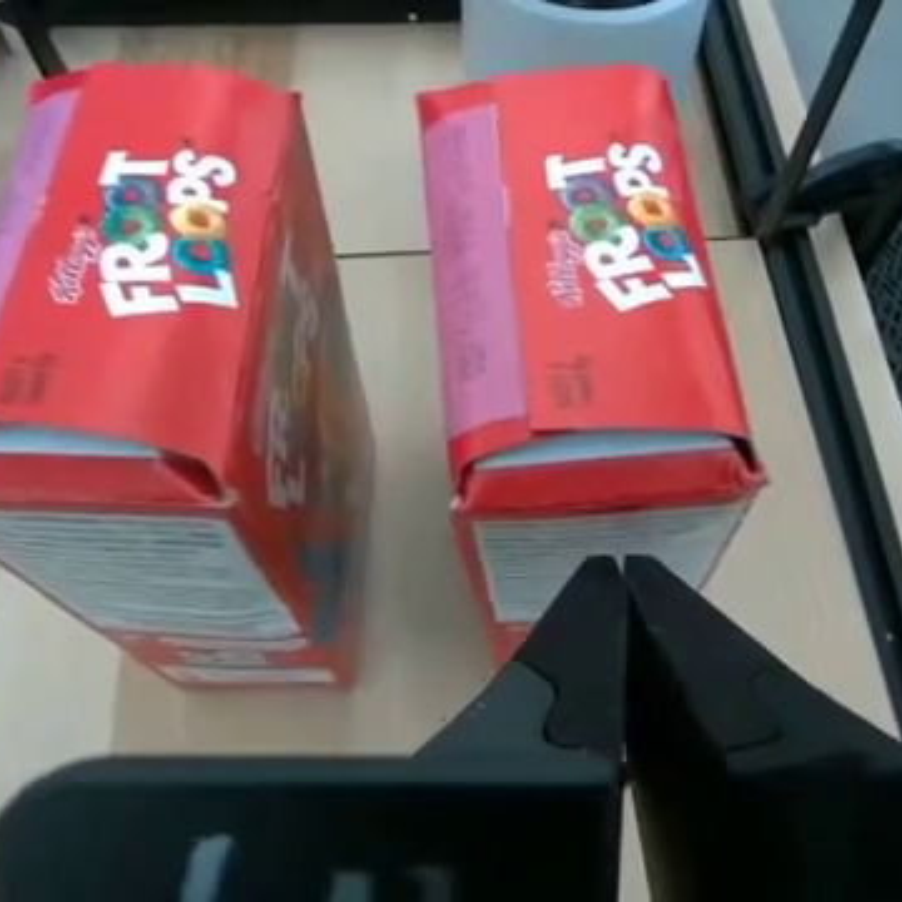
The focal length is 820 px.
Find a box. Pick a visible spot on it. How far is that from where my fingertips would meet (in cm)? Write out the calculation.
Where the fingertips would meet: pixel (610, 594), depth ~ 10.9 cm
Box: pixel (602, 449), depth ~ 10.2 cm
Ahead = object depth - fingertip depth = 10.2 - 10.9 = -0.7 cm
Right of the fingertips ~ -0.2 cm
Down from the fingertips ~ -1.9 cm
Distance = sqrt(ahead**2 + right**2 + down**2) = sqrt((-0.7)**2 + (-0.2)**2 + (-1.9)**2) = 2.0 cm
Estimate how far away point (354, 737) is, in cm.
19.9
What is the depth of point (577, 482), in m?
0.10
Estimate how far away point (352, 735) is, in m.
0.20
